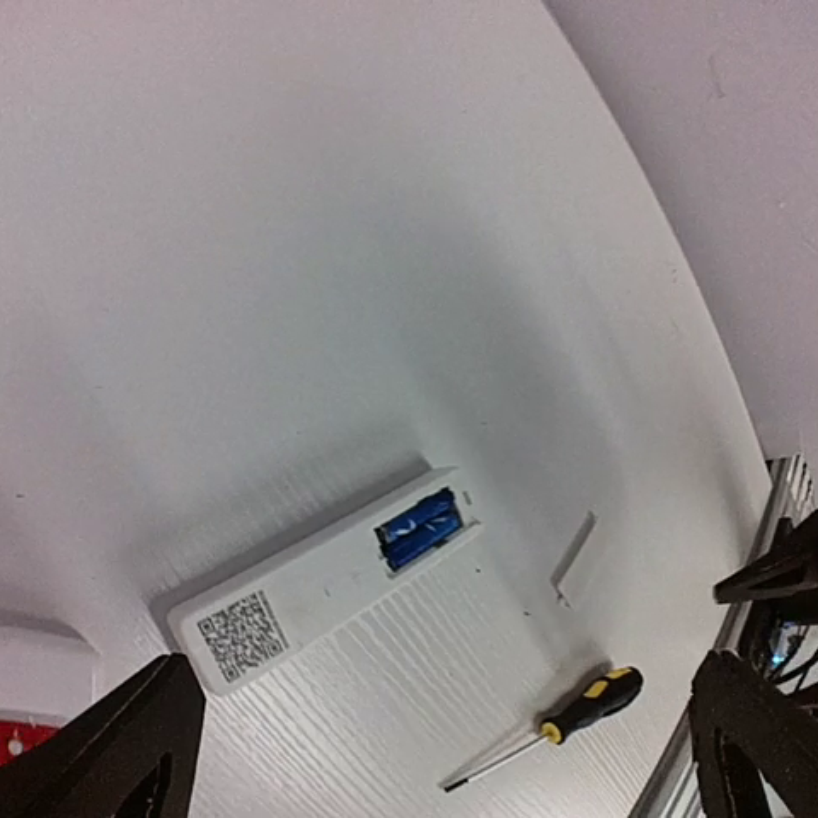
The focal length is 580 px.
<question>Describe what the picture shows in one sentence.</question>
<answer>A long white device with a QR code and an open battery compartment lies on a white surface near a black and yellow screwdriver, with dark gripper fingers at the lower edges.</answer>
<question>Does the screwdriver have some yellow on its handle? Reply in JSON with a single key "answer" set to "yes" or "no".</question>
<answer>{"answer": "yes"}</answer>
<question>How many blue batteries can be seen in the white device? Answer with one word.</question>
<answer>Two</answer>
<question>Compute the depth of the batteries at (425, 527) in camera coordinates. Reply in plain English.</question>
<answer>Judging by eye, the batteries at (425, 527) are 25.6 cm from the camera.</answer>
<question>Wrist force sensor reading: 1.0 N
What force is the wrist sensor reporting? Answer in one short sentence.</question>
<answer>The wrist force sensor reads 1.0 N.</answer>
<question>How far should you strafe to line up with the batteries at (425, 527)? Reply in plain English.</question>
<answer>Taken left-right from the claw, the batteries at (425, 527) are located 0.8 cm to the left.</answer>
